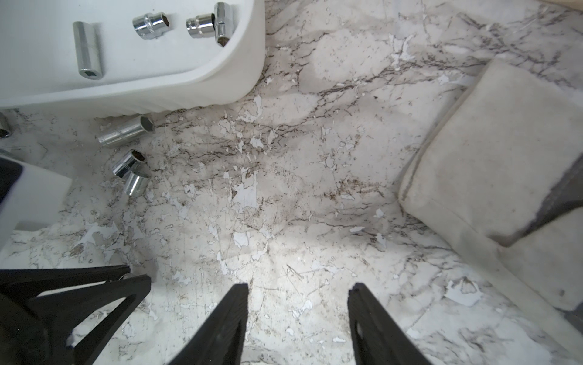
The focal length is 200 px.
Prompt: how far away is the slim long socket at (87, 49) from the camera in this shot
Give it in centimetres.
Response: 20.3 cm

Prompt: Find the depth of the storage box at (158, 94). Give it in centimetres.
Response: 14.2 cm

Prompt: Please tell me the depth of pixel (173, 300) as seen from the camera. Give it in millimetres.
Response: 192 mm

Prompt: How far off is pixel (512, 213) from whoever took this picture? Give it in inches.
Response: 5.9 in

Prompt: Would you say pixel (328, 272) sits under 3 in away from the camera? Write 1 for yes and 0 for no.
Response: 0

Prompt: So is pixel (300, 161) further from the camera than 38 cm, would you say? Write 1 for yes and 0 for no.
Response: 0

